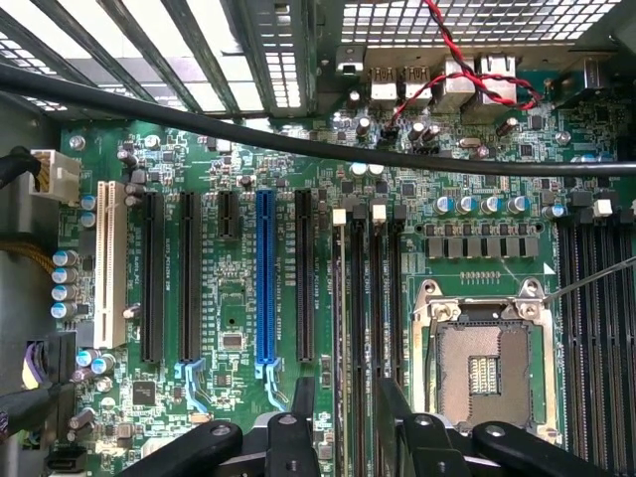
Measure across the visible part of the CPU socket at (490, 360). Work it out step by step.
Real span ≈ 7.7 cm
Endpoints: (411, 362), (553, 360)
Apparent span = √((553 − 411)² + (362 − 360)²) = 142 px
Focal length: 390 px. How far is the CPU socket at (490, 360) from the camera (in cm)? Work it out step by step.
Distance = focal length × real span / apparent span = 390 × 7.7 / 142 = 21.1 cm
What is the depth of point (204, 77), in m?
0.17
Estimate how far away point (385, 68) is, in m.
0.20
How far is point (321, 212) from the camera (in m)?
0.21
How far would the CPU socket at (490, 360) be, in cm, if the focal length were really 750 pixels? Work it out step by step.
Distance = focal length × real span / apparent span = 750 × 7.7 / 142 = 40.7 cm
